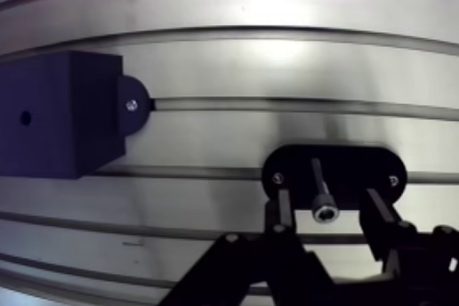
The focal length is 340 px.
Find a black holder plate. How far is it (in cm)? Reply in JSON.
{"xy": [359, 167], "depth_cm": 22.8}
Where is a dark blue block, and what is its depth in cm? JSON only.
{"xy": [57, 139], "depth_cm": 16.9}
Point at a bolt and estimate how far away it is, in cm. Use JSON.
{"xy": [132, 104], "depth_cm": 22.3}
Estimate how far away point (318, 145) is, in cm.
23.0
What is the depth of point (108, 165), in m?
0.251
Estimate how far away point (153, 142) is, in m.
0.240
